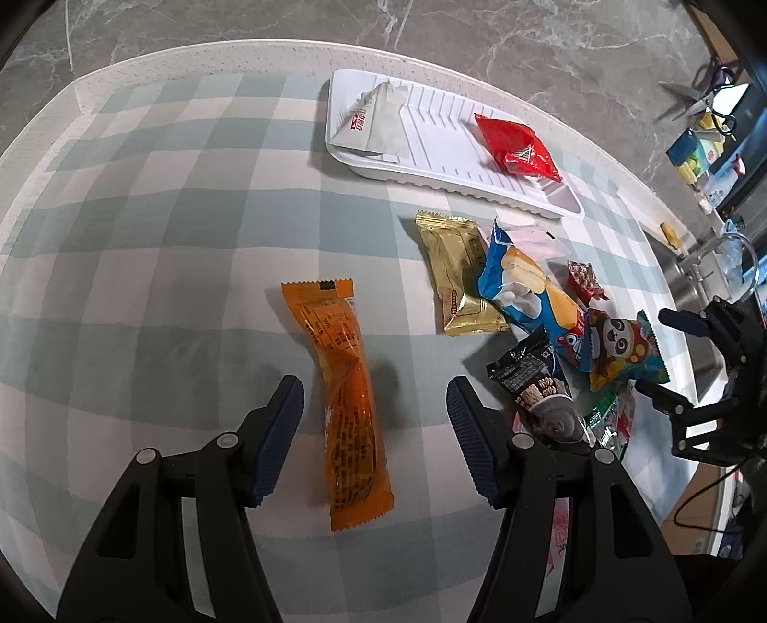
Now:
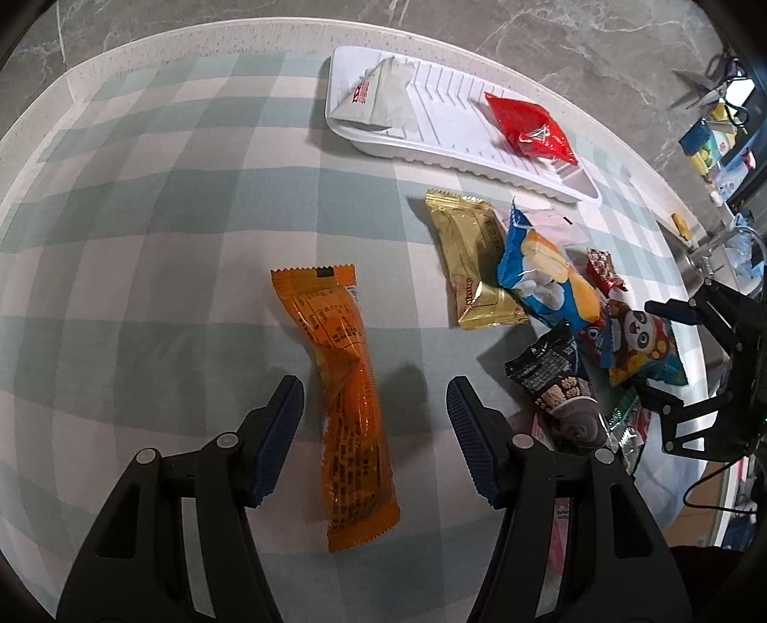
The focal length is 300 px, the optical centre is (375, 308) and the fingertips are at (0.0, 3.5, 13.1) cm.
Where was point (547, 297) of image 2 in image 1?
[525, 307]
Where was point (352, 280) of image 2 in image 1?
[350, 292]
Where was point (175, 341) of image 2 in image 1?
[191, 345]
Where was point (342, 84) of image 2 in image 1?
[341, 109]
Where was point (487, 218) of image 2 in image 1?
[471, 236]
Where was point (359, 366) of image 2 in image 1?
[358, 365]
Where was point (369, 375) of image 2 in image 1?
[366, 373]
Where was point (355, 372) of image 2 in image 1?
[354, 370]
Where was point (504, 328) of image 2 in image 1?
[486, 335]
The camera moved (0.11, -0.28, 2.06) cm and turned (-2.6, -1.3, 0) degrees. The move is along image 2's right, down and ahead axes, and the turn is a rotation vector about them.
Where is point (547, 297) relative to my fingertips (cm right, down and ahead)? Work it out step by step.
Match in image 1: (525, 307)
Lens distortion: too large to triangulate
Depth ≈ 15.3 cm
Right of the camera ≈ 10.0 cm
Down from the camera ≈ -0.6 cm
Offset = (right, down, depth) − fingertips = (10.0, -0.6, 15.3) − (0.0, 3.5, 13.1) = (10.0, -4.1, 2.2) cm
Between the fingers? no
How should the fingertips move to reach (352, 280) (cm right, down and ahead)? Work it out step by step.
Match in image 1: (350, 292)
Lens distortion: small
Corrected for the turn = (350, 292) rotated by (2.6, 1.3, 0) degrees = (357, 278)
Parallax in x = 357 − 352 = 5 px, too small to triangulate
Depth ≈ 14.2 cm
Right of the camera = (x − centre x) × depth ÷ focal length = (352 − 375) × 14.2 ÷ 300 = -1.1 cm
Down from the camera = (y − centre y) × depth ÷ focal length = (280 − 308) × 14.2 ÷ 300 = -1.3 cm
Offset = (right, down, depth) − fingertips = (-1.1, -1.3, 14.2) − (0.0, 3.5, 13.1) = (-1.1, -4.8, 1.1) cm
Between the fingers? no
